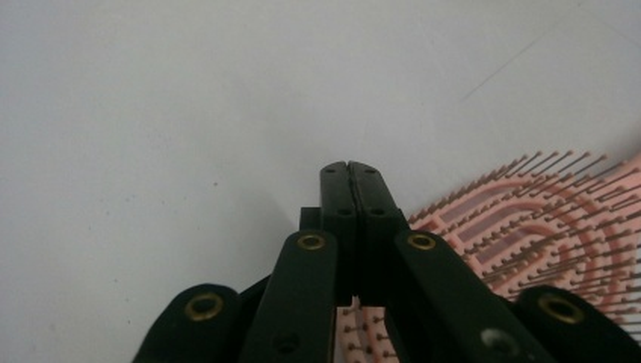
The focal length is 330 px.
Quick one: the pink hairbrush near 545,220 or the point at 275,286, which is farther out from the camera?
Answer:
Comparing the point at 275,286 with the pink hairbrush near 545,220, the object at greater depth is the pink hairbrush near 545,220.
distance camera the point at 466,139
Answer:
Seen from the camera, the point at 466,139 lies at a depth of 15.7 centimetres.
So how far away from us is the point at 558,269 in this picture?
Answer:
The depth of the point at 558,269 is 13.4 centimetres.
What's the depth to the point at 393,167?
Answer:
The distance between the lens and the point at 393,167 is 14.6 centimetres.
